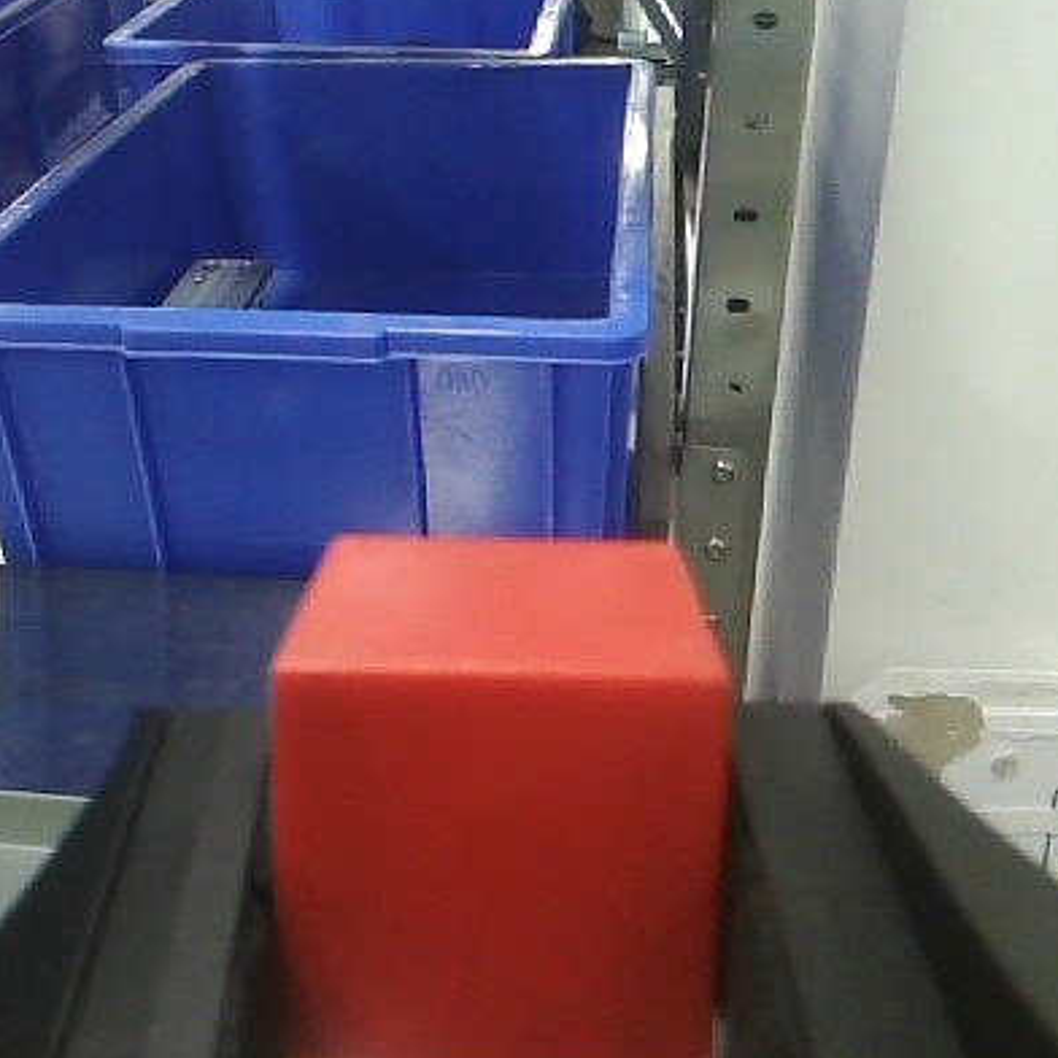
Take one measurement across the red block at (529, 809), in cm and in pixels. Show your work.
Actual size ~ 3.2 cm
Endpoints: (274, 804), (724, 813)
Size in pixels = sqrt((724 - 274)**2 + (813 - 804)**2) = 450 px
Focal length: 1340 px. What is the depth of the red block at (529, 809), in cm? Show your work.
Depth = focal length * actual size / size in pixels = 1340 * 3.2 / 450 = 9.5 cm
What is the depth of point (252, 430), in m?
0.63
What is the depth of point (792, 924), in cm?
8.2
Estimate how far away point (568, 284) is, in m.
1.01
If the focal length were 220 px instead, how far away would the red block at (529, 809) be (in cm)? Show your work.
Depth = focal length * actual size / size in pixels = 220 * 3.2 / 450 = 1.6 cm
